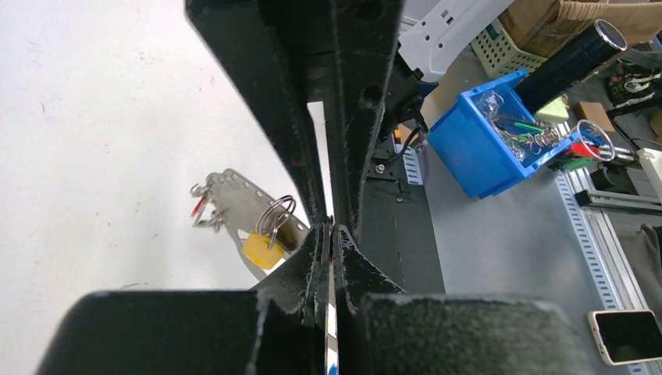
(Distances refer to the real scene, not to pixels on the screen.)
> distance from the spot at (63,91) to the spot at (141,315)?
Roughly 49.3 cm.
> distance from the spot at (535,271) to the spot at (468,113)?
Roughly 29.1 cm.
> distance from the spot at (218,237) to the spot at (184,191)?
Roughly 6.9 cm.
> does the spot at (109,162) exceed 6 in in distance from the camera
Yes.
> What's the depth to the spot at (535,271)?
Roughly 55.9 cm.
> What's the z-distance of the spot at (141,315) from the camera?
Roughly 3.2 cm.
